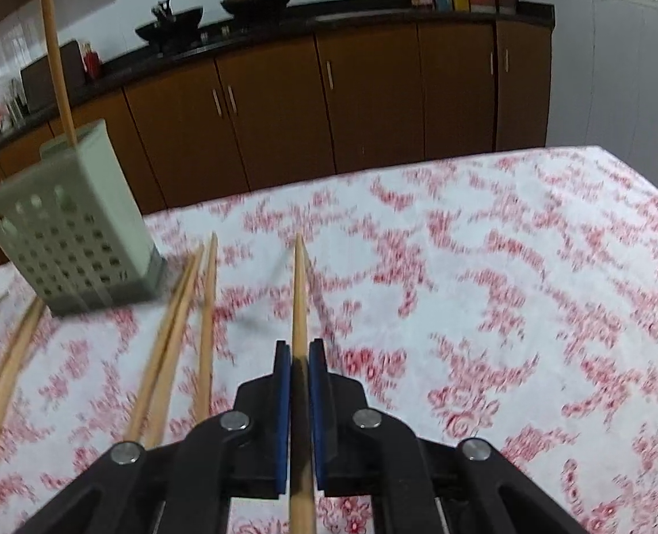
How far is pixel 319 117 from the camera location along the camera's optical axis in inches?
52.32

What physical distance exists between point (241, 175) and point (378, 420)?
57.45 inches

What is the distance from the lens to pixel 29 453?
157 millimetres

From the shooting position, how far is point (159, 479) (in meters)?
0.063

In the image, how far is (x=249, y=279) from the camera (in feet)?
0.913

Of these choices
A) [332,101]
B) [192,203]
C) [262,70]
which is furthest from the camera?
[192,203]

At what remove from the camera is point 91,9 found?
1.161m

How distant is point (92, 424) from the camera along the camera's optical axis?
18.2 centimetres

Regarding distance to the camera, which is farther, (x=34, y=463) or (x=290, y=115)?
(x=290, y=115)

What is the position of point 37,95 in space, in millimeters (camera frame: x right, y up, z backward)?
(-1600, 972, -1283)

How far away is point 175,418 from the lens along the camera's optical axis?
0.187 metres

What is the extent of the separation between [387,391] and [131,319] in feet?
0.682

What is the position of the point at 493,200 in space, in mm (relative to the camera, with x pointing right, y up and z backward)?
(167, 66, -327)

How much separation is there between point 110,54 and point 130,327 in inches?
74.37

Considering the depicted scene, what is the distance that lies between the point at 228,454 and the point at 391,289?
0.198 metres

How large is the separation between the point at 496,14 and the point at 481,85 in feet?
1.192

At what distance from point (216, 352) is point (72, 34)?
2.084 meters

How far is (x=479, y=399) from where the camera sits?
177mm

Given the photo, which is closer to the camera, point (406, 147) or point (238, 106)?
point (238, 106)

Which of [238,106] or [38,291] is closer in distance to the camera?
[38,291]

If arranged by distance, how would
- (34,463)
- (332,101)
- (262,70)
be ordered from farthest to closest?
(332,101)
(262,70)
(34,463)

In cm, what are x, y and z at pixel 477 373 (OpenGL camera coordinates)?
(8.9, -6.3, -19.0)

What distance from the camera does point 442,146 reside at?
1.504 meters
